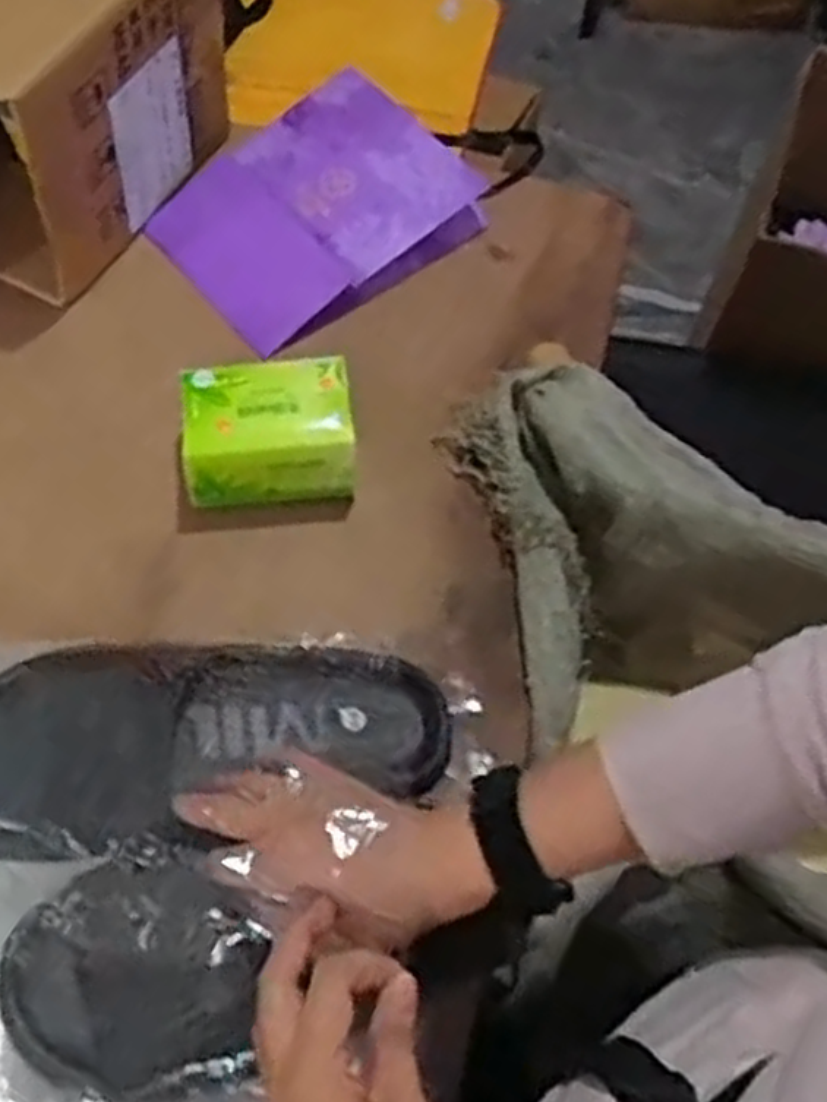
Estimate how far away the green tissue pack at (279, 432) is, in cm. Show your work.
Edge pixels: (179, 435), (356, 435)
Actual span ≈ 14.1 cm
Span in pixels = 356 - 179 = 177 px
Focal length ≈ 1060 px
Distance from the camera = focal length × actual span / span in pixels = 1060 × 14.1 / 177 = 84.4 cm
